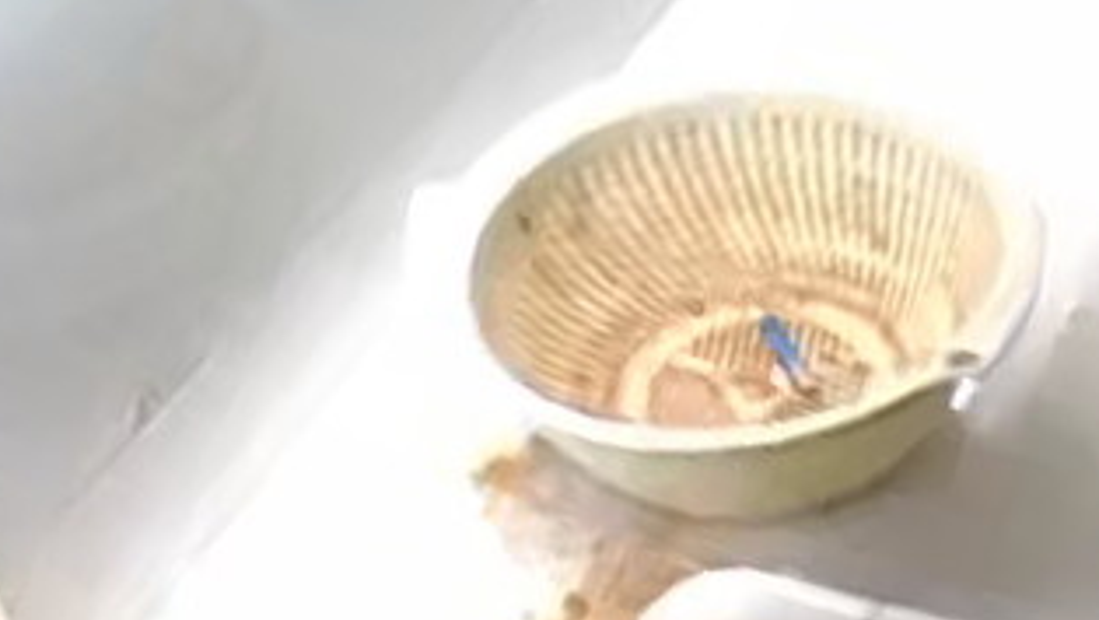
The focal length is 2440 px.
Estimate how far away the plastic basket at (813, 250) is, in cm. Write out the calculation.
Edge pixels: (459, 290), (1036, 290)
Actual span ≈ 17.7 cm
Apparent span = 1036 - 459 = 577 px
Depth = focal length · actual span / apparent span = 2440 · 17.7 / 577 = 74.8 cm
